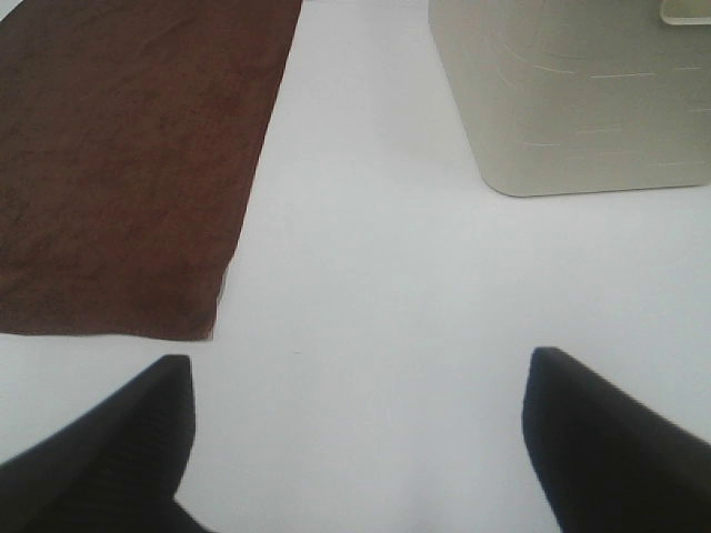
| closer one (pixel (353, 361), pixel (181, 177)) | pixel (353, 361) |
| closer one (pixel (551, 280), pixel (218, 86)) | pixel (551, 280) |
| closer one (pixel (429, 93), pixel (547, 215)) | pixel (547, 215) |
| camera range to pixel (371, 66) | 0.58 metres |
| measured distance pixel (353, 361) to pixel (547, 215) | 0.21 metres |
